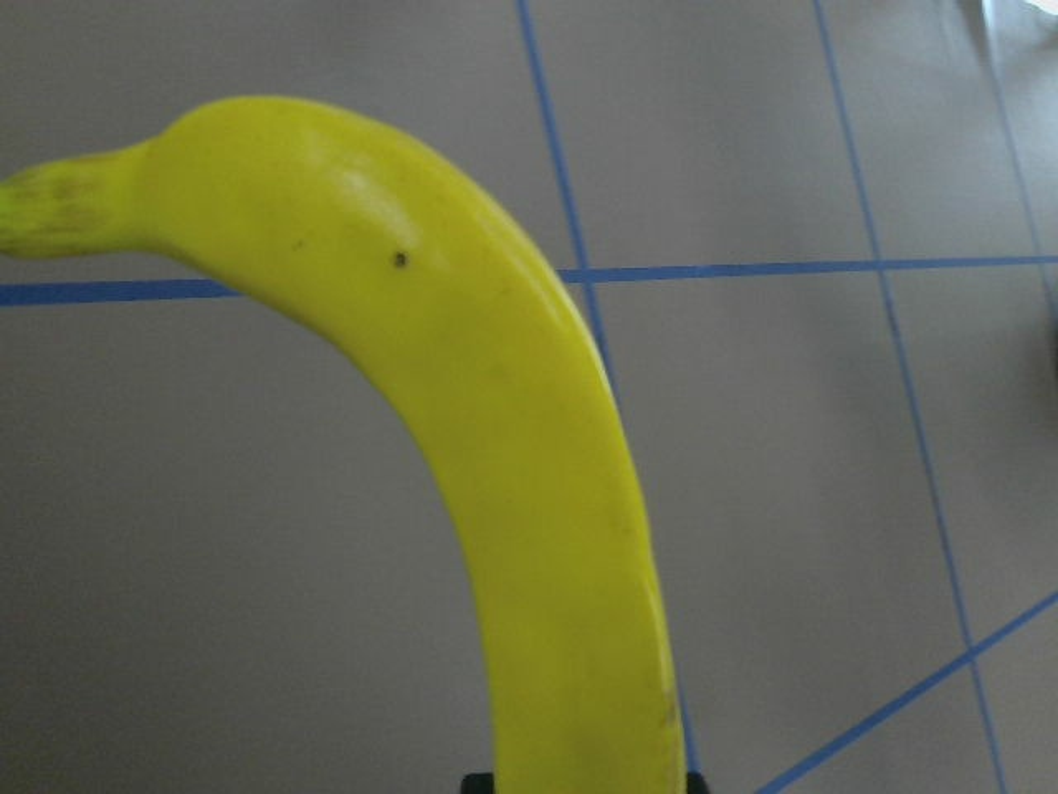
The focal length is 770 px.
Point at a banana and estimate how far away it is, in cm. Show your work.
Position in the image: (306, 205)
Opposite edges: (162, 132), (676, 691)
Apparent span = √((676 − 162)² + (691 − 132)²) = 759 px
Real span ≈ 13.0 cm
Distance from the camera = focal length × real span ÷ apparent span = 770 × 13.0 ÷ 759 = 13.2 cm
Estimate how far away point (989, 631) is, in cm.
74.6
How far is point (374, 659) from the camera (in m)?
0.413
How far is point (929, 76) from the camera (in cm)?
86.4
